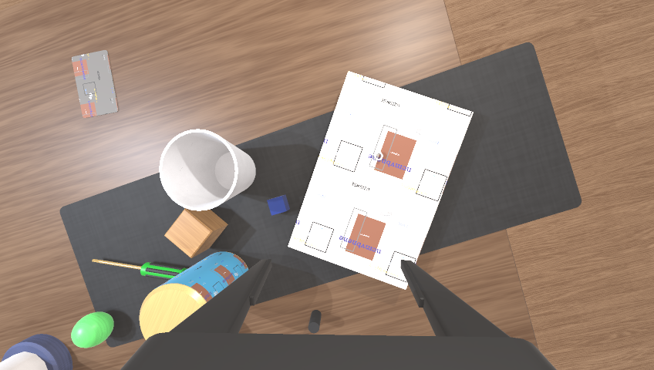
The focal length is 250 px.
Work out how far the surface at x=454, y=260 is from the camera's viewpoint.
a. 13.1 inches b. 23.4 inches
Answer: a. 13.1 inches
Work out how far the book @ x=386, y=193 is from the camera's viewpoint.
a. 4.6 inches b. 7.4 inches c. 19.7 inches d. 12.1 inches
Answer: d. 12.1 inches
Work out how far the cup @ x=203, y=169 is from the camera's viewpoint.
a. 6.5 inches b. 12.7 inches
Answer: b. 12.7 inches
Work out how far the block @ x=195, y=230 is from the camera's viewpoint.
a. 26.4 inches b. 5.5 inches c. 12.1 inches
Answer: c. 12.1 inches
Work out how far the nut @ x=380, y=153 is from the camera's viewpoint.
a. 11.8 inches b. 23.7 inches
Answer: a. 11.8 inches
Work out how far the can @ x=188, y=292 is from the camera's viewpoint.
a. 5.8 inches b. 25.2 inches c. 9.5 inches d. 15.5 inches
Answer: c. 9.5 inches
